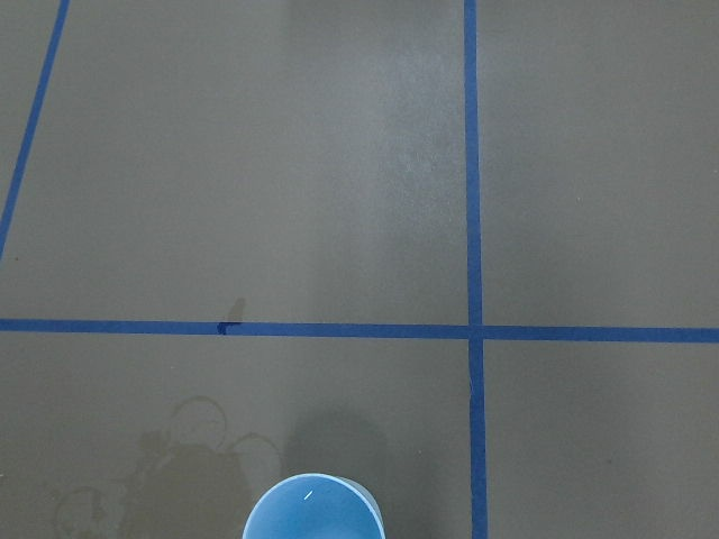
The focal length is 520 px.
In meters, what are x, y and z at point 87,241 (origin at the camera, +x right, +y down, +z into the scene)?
(-0.227, -0.021, 0.432)

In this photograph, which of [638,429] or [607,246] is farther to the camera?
[607,246]

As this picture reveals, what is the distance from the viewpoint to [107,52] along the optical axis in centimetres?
48.8

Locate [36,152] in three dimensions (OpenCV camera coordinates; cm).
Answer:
(-29.1, -10.4, 46.5)

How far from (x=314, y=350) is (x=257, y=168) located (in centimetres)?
16.0

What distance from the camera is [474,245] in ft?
1.270

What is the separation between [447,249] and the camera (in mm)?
389

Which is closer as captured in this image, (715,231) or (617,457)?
(617,457)

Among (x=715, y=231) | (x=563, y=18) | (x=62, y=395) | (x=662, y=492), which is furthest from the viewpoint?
(x=563, y=18)

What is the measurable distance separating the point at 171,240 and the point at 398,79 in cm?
23.1

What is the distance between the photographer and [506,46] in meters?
0.431

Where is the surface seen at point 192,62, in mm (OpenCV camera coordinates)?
(-152, -187, 471)

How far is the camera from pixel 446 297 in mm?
379

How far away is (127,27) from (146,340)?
0.306 m

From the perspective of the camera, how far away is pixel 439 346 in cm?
36.9

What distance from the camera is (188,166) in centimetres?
44.0

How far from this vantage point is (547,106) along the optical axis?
0.411 metres

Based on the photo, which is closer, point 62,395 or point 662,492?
point 662,492

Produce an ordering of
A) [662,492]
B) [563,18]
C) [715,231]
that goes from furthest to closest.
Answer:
1. [563,18]
2. [715,231]
3. [662,492]

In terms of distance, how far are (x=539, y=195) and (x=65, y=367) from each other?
0.388 meters

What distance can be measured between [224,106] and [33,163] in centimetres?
18.1

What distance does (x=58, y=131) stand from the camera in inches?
18.44

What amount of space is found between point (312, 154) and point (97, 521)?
0.317m
